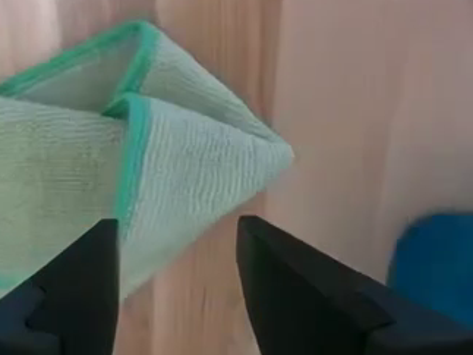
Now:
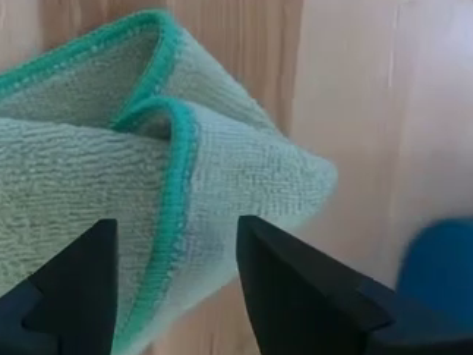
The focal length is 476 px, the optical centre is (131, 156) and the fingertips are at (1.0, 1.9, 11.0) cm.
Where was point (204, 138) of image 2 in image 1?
[154, 127]
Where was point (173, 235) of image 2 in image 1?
[129, 200]
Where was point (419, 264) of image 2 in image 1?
[408, 253]
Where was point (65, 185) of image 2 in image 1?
[62, 153]
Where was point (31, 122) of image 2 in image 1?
[42, 105]
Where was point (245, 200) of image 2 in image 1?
[192, 176]
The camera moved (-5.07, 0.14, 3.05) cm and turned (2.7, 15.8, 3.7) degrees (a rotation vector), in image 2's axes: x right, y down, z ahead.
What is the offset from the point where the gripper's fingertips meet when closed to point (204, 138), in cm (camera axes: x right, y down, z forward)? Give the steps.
Match in image 1: (154, 127)
Lens distortion: small
With the camera's turn undone = (154, 127) rotated by (-2.7, -15.8, -3.7) degrees = (20, 152)
Parallax in x = 20 - 204 = -184 px
Pixels from centre = 20 - 131 = -111 px
Depth = (focal length * move right - pixels from centre * move ahead) / parallax = (476 * (-5.07) - (-111) * 3.05) / (-184) = (-2413.32 - (-338.55)) / (-184) = -2074.77 / (-184) = 11.3 cm
Right of the camera = (x - centre x) * depth / focal length = (204 - 131) * 11.3 / 476 = 1.7 cm
Down from the camera = (y - centre y) * depth / focal length = (138 - 156) * 11.3 / 476 = -0.4 cm
From the fingertips = (right, down, depth) - fingertips = (1.7, -0.4, 11.3) - (1.0, 1.9, 11.0) = (0.7, -2.3, 0.3) cm
If I closed now, would that point be between the fingertips? no
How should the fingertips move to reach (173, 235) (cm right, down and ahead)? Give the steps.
Match in image 1: (129, 200)
Lens distortion: small
With the camera's turn undone = (129, 200) rotated by (-2.7, -15.8, -3.7) degrees = (-2, 230)
Parallax in x = -2 - 173 = -175 px
Pixels from centre = -2 - 131 = -133 px
Depth = (focal length * move right - pixels from centre * move ahead) / parallax = (476 * (-5.07) - (-133) * 3.05) / (-175) = (-2413.32 - (-405.65)) / (-175) = -2007.67 / (-175) = 11.5 cm
Right of the camera = (x - centre x) * depth / focal length = (173 - 131) * 11.5 / 476 = 1.0 cm
Down from the camera = (y - centre y) * depth / focal length = (235 - 156) * 11.5 / 476 = 1.9 cm
From the fingertips = (right, down, depth) - fingertips = (1.0, 1.9, 11.5) - (1.0, 1.9, 11.0) = (0.0, 0.0, 0.5) cm
If I closed now, would that point be between the fingertips? yes
